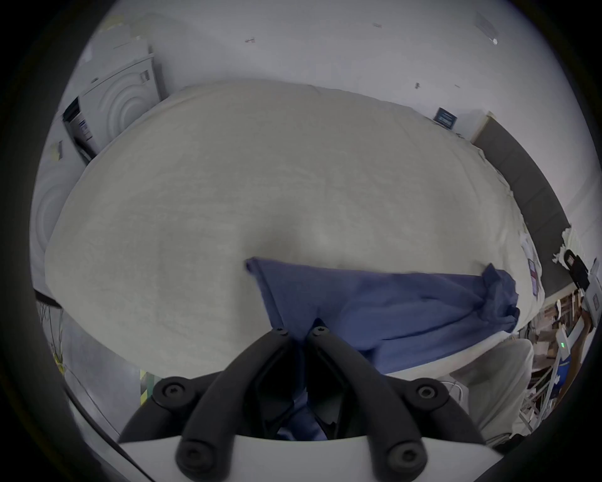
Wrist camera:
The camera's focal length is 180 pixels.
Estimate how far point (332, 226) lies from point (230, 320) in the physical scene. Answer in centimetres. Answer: 20.5 centimetres
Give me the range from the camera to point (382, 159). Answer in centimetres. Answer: 38.6 centimetres
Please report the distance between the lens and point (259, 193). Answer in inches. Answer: 11.6 inches
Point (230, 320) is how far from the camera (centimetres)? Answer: 20.2 centimetres
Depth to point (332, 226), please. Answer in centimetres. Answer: 28.0 centimetres
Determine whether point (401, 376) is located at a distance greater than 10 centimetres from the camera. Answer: Yep
